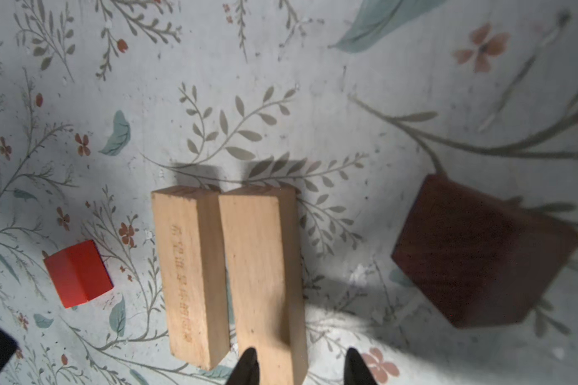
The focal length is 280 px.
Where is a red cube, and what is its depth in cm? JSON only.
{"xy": [75, 266], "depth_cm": 15.3}
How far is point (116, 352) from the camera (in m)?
0.183
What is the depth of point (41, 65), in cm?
14.7
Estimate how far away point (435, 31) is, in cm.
7.5
